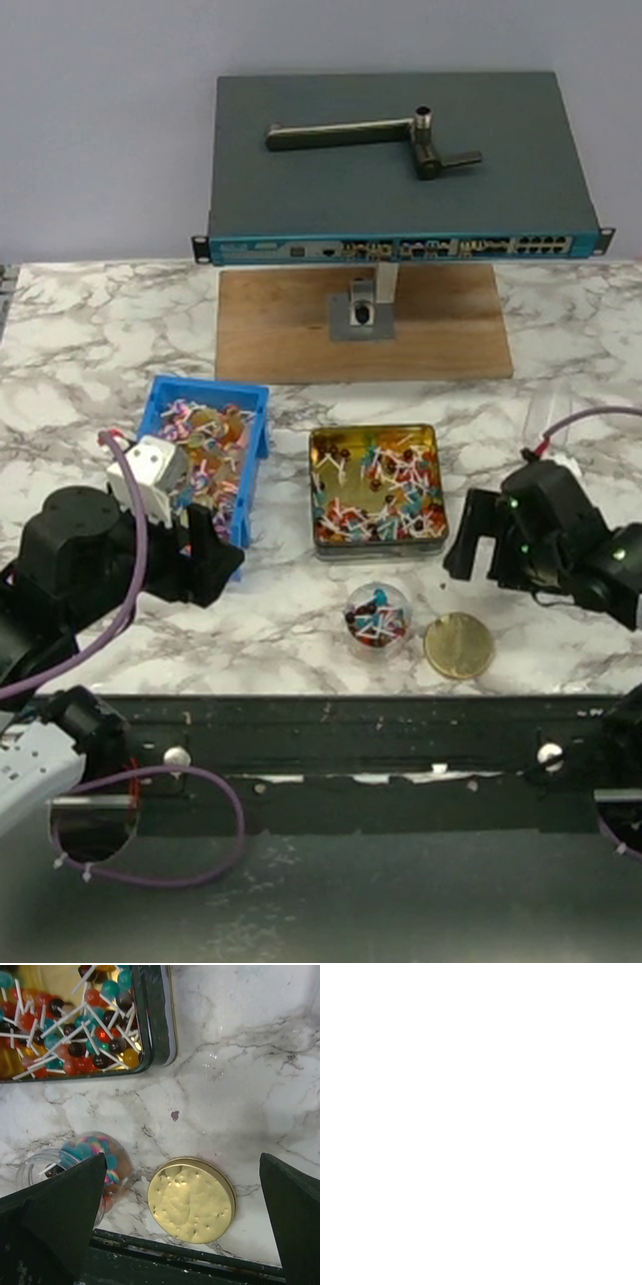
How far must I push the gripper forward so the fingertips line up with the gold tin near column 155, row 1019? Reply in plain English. About 8.7 centimetres along the axis.
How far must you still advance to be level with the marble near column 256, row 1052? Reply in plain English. About 8.6 centimetres along the axis.
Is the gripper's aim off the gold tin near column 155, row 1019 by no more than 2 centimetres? No.
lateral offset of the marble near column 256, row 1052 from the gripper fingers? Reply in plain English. Looks like 5.5 centimetres right.
